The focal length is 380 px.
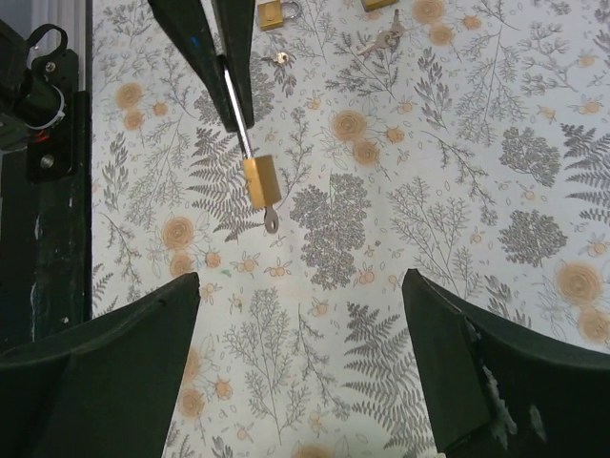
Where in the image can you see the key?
[272, 220]

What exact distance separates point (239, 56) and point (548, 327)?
14.29 inches

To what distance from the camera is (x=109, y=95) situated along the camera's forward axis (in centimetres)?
51.0

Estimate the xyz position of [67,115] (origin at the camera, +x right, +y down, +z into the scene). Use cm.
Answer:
(-32.5, -16.0, 50.6)

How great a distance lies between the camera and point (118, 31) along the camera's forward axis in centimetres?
53.6

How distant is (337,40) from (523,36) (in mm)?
217

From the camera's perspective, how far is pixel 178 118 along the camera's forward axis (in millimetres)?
482

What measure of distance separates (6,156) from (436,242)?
579mm

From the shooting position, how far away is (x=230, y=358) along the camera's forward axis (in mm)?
398

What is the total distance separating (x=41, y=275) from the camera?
46.1 cm

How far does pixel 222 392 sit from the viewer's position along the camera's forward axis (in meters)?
0.390

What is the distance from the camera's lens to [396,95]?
439 mm

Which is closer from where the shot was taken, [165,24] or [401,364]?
[165,24]

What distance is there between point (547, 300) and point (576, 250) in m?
0.058

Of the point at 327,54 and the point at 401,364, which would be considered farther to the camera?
the point at 327,54

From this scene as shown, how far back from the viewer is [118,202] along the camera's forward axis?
0.466 metres

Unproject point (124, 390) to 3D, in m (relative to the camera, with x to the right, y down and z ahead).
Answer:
(-0.043, 0.037, 0.088)

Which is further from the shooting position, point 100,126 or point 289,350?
point 100,126
